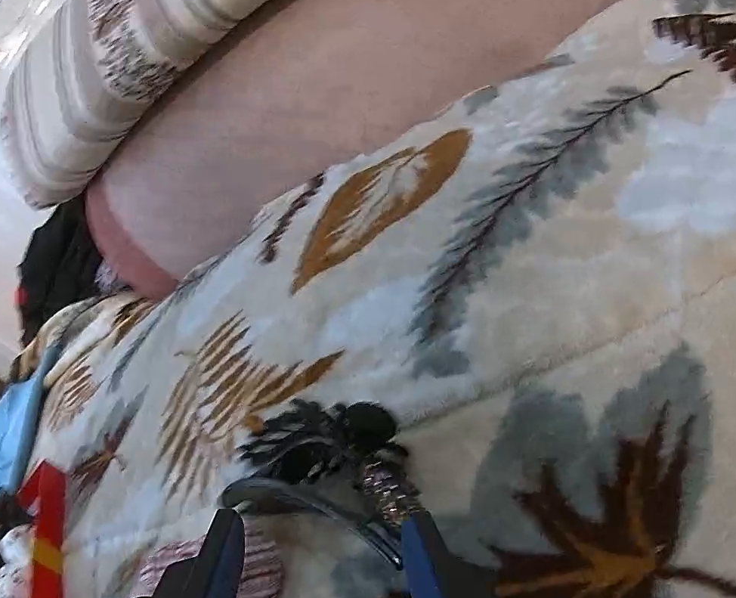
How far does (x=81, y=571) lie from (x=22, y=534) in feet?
0.248

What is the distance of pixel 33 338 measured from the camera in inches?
28.75

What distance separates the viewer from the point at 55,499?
0.330 m

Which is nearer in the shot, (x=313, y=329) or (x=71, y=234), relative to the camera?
(x=313, y=329)

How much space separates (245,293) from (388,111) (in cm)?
22.5

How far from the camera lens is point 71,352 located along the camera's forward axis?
58.0cm

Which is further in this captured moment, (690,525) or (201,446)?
(201,446)

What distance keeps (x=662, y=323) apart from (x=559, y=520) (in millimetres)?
76

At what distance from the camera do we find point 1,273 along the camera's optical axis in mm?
922

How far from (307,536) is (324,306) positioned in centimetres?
13.3

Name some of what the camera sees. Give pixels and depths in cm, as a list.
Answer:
- black feathered hair clip (321, 442): 16.2 cm
- red box (45, 546): 26.6 cm

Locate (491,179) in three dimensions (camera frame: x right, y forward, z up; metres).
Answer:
(0.072, 0.259, 0.071)

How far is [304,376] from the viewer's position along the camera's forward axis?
235 mm

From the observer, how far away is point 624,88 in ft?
0.789

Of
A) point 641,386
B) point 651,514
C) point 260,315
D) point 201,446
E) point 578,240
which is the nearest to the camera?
point 651,514

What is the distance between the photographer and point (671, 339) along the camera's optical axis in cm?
13.3

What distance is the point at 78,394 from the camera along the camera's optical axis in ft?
1.652

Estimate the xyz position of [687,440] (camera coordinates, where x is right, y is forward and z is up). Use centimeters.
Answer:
(9.7, 11.0, -3.5)
